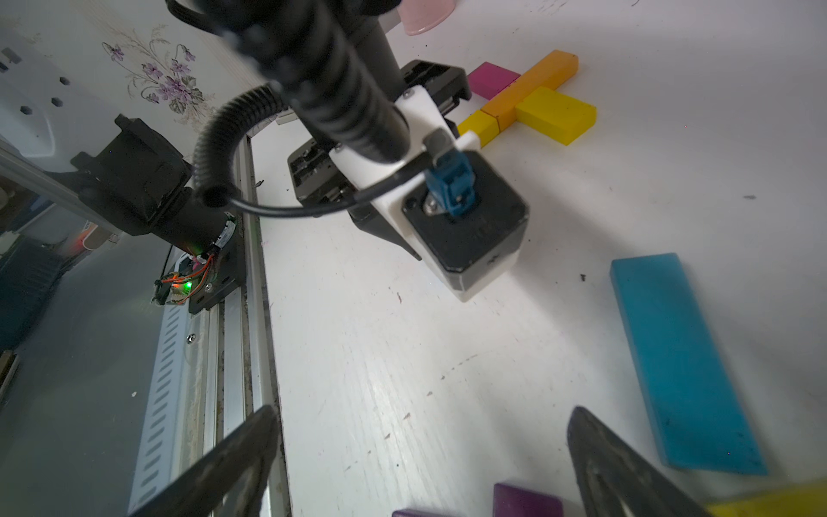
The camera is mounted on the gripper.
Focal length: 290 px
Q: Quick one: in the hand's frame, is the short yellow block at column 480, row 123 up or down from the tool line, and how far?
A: up: 71 mm
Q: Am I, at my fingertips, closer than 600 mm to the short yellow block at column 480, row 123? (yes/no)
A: yes
